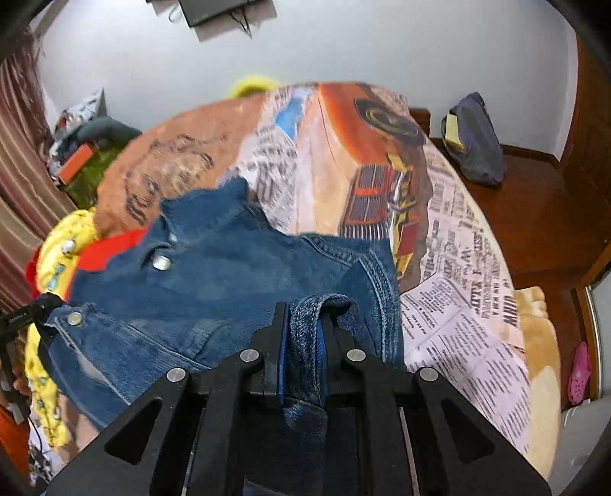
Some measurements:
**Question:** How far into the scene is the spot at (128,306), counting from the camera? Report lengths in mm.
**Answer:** approx. 198 mm

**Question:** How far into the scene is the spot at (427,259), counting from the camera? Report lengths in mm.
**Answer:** approx. 215 mm

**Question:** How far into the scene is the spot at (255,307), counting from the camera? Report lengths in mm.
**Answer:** approx. 174 mm

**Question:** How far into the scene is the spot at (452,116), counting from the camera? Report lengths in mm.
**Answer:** approx. 858 mm

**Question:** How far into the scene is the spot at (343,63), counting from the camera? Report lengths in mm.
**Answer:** approx. 853 mm

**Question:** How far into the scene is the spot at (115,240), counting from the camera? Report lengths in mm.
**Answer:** approx. 355 mm

